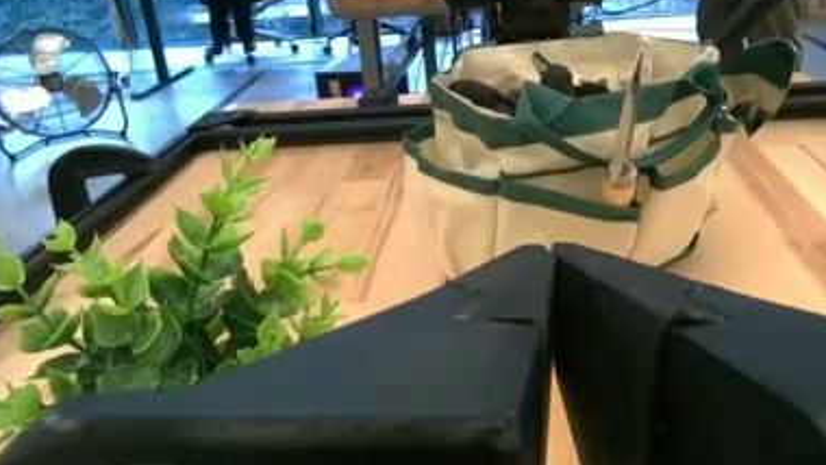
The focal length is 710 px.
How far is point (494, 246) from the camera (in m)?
0.40
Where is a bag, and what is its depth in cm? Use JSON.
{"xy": [579, 155], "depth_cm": 36.8}
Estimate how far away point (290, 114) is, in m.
0.83
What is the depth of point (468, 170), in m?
0.39
